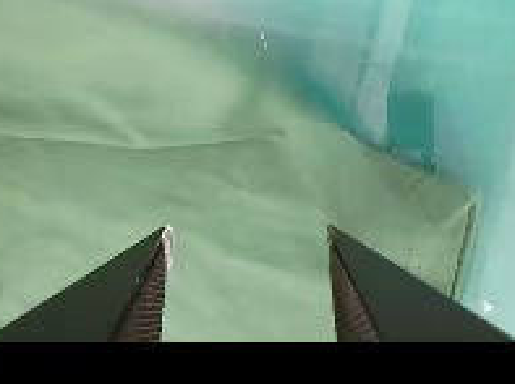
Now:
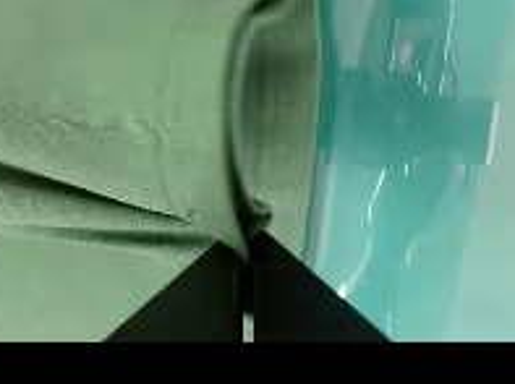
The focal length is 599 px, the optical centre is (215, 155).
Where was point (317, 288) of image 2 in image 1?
on the gripper
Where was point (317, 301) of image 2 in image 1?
on the gripper
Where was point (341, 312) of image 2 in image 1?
on the gripper
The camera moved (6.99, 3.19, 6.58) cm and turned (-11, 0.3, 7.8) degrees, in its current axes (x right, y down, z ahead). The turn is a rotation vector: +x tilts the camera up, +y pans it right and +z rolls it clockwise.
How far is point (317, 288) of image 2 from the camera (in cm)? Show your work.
Match in image 1: it moves with the camera, so can't triangulate
Depth ≈ 12.6 cm
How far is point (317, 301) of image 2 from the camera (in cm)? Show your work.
Match in image 1: it moves with the camera, so can't triangulate
Depth ≈ 11.9 cm
